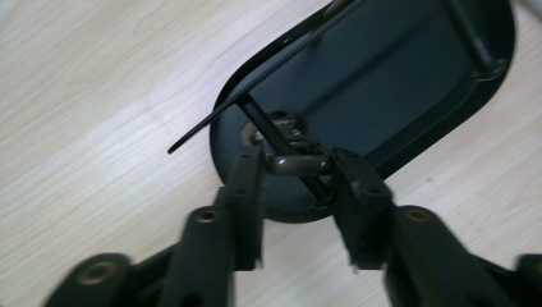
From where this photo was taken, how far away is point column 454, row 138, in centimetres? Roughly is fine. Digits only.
28

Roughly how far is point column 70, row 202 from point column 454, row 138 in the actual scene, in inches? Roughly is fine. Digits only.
15

